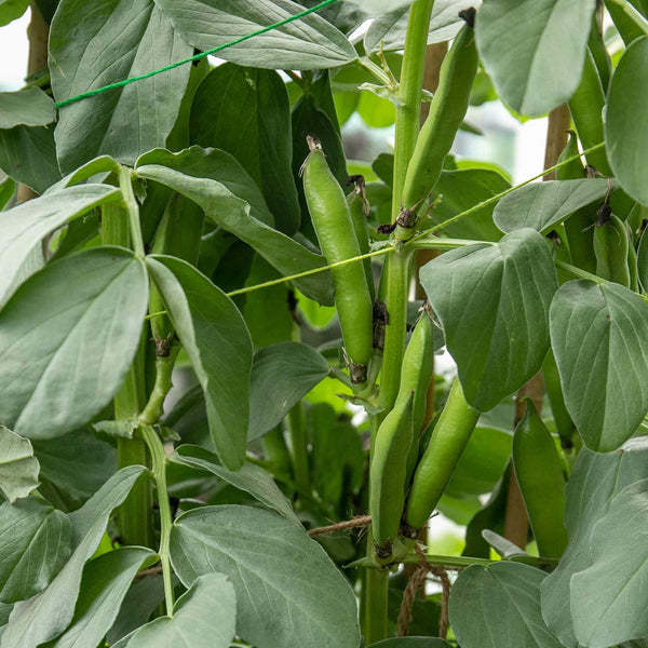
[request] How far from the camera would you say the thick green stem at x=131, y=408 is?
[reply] 0.607 metres
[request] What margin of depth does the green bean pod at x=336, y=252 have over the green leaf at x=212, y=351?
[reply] 0.076 metres
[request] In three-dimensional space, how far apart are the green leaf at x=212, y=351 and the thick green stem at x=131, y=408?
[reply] 0.122 metres
